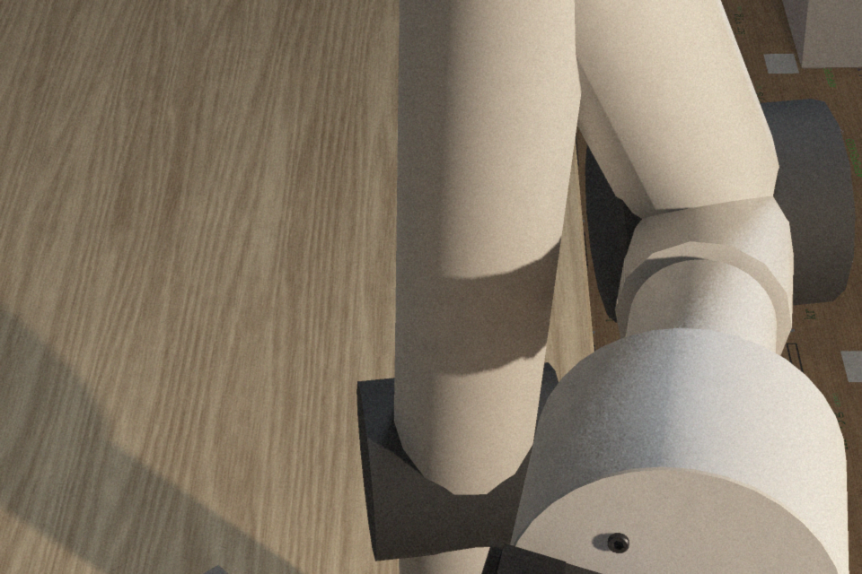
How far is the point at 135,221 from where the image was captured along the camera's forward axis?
1118 millimetres

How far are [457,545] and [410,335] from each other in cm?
11.4

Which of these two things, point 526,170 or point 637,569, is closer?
point 637,569

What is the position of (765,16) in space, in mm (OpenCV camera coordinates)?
(493, -399, 2798)

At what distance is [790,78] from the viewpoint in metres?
2.65

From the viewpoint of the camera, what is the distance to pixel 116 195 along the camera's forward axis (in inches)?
44.97

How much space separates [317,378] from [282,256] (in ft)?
0.38

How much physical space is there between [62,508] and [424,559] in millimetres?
280

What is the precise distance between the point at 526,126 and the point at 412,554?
0.783 ft

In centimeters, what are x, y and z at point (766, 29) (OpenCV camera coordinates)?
(48.9, -37.6, 276.6)

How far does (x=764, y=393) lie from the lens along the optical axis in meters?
0.45

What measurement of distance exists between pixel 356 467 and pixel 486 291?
39.0 centimetres

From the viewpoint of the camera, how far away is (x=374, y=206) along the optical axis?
1.12 m

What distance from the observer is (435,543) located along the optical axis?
67.9 cm

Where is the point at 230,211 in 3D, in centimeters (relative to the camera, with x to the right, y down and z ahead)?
(-11.9, -4.5, 112.5)

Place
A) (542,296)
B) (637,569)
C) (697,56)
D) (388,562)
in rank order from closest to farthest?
(637,569), (697,56), (542,296), (388,562)

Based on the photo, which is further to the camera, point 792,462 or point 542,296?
point 542,296

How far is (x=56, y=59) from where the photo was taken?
1.28m

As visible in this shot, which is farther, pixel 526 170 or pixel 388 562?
pixel 388 562

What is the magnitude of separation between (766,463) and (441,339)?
0.18 metres

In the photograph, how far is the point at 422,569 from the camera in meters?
0.70

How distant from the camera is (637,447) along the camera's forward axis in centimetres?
42.5

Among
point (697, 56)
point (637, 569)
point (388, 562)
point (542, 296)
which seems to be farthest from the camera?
point (388, 562)
